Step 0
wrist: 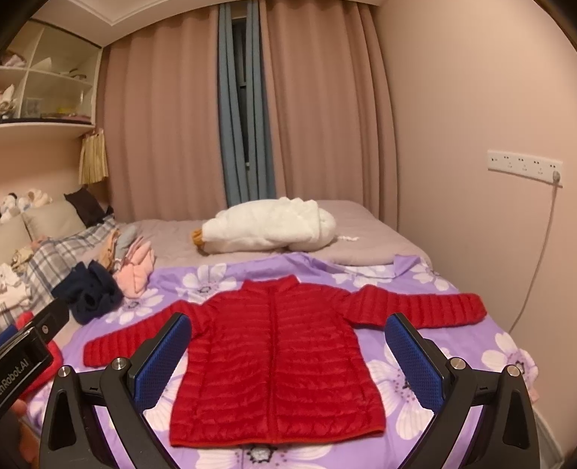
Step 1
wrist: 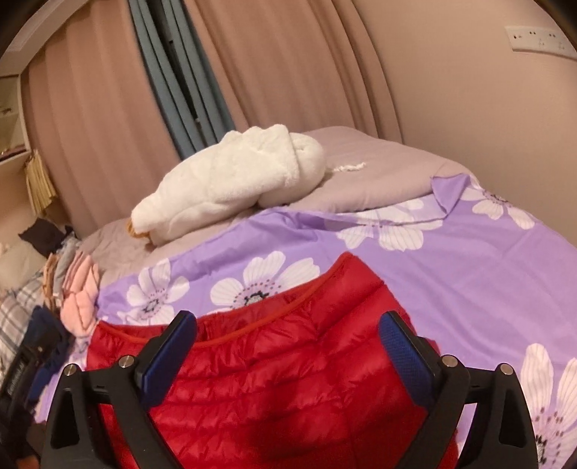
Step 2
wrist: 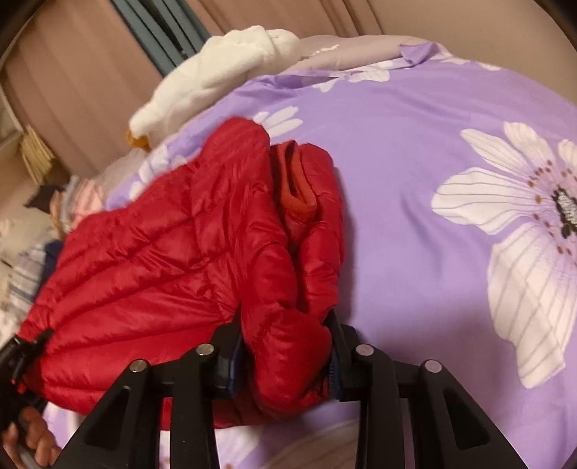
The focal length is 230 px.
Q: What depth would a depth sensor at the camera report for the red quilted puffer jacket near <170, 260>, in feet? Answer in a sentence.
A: The range from the camera to the red quilted puffer jacket near <170, 260> is 0.5ft.
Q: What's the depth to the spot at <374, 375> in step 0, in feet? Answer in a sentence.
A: Relative to the camera, the spot at <374, 375> in step 0 sits at a depth of 1.3ft.
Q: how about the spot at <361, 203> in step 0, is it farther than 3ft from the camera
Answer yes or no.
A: Yes.
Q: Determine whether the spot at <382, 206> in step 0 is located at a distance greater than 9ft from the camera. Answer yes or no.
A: No.
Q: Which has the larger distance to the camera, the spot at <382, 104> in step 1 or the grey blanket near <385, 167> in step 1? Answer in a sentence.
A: Of the two, the spot at <382, 104> in step 1 and the grey blanket near <385, 167> in step 1, the farther is the spot at <382, 104> in step 1.
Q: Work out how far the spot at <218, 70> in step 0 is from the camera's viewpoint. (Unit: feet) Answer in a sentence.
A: From where the picture was taken, the spot at <218, 70> in step 0 is about 4.4ft away.
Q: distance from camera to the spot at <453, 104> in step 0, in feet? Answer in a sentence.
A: The distance between the lens and the spot at <453, 104> in step 0 is 2.7ft.
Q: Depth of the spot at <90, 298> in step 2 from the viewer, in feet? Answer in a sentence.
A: By my estimate, the spot at <90, 298> in step 2 is 0.5ft from the camera.
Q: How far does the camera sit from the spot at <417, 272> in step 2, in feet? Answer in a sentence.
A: In camera coordinates, the spot at <417, 272> in step 2 has a depth of 0.4ft.
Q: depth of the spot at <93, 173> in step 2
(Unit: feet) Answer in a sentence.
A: In camera coordinates, the spot at <93, 173> in step 2 has a depth of 3.9ft.
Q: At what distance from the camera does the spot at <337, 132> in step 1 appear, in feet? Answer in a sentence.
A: The spot at <337, 132> in step 1 has a depth from the camera of 3.3ft.
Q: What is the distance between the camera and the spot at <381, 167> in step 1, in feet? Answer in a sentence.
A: From the lens, the spot at <381, 167> in step 1 is about 1.8ft away.
